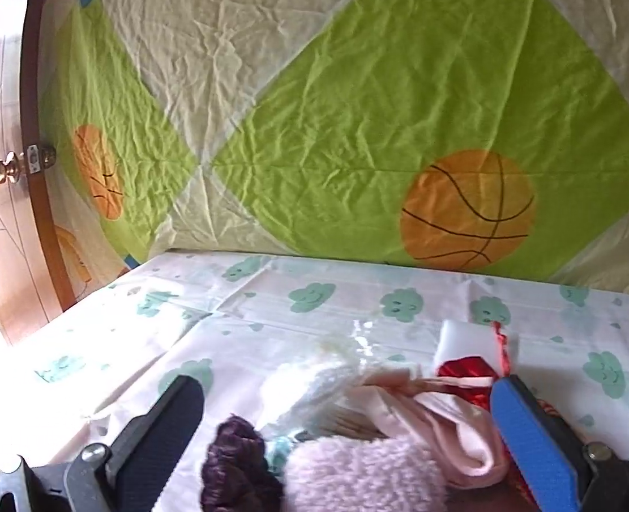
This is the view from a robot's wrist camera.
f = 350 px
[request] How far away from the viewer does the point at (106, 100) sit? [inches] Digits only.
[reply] 16.7
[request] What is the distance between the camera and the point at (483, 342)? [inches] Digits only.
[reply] 8.0
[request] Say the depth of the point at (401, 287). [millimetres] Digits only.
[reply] 371
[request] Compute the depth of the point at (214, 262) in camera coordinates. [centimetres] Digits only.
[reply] 47.2
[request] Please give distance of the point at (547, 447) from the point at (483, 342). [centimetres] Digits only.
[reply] 15.1
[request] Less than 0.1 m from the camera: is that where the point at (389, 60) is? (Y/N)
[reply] N.
